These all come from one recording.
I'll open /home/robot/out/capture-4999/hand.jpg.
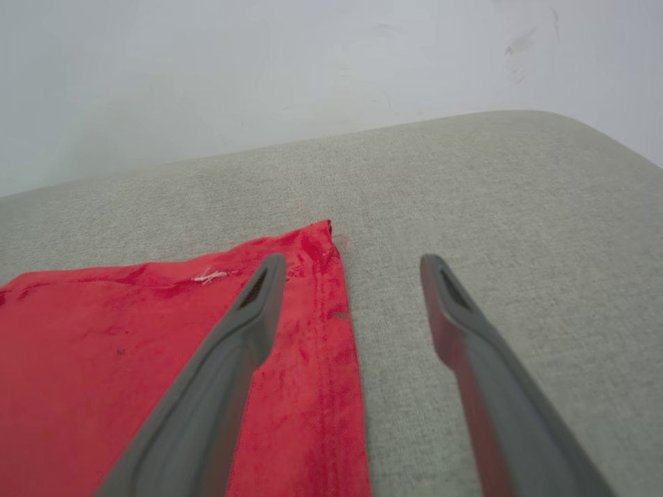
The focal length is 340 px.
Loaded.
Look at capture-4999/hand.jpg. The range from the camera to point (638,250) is 184 mm.
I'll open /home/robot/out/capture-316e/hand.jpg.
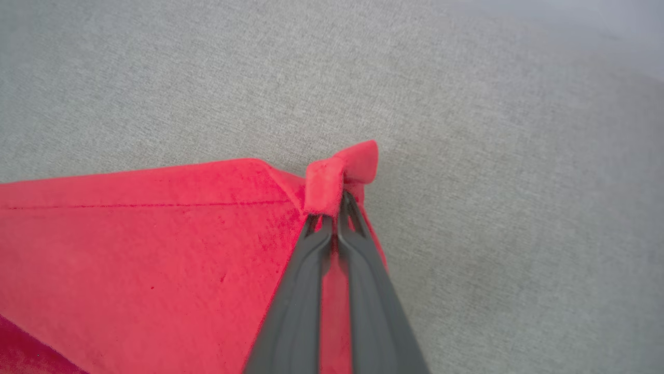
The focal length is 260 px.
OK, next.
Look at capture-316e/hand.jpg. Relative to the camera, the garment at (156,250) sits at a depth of 181 mm.
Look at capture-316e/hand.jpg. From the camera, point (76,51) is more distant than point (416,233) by 31 mm.
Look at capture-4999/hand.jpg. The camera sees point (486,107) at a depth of 547 mm.
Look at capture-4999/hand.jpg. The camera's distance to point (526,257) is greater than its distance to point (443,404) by 51 mm.
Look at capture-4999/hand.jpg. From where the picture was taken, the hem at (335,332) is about 165 mm away.
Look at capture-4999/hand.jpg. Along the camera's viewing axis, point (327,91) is 520 mm out.
